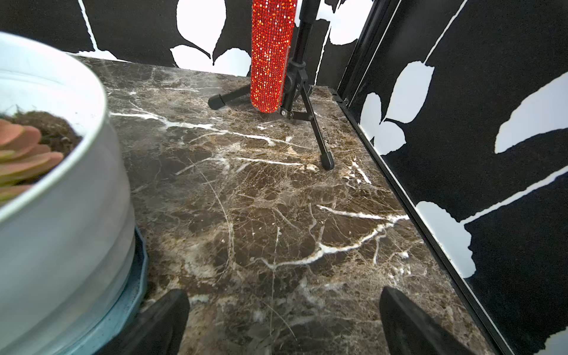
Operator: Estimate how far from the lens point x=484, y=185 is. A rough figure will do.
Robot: 24 centimeters
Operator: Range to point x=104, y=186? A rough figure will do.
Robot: 8 centimeters
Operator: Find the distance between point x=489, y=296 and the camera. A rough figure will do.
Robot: 24 centimeters
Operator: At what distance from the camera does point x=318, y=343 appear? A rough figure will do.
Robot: 15 centimeters
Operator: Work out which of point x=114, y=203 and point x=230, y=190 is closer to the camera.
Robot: point x=114, y=203
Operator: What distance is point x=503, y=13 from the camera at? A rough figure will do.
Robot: 22 centimeters
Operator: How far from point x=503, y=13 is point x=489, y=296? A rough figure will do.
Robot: 30 centimeters
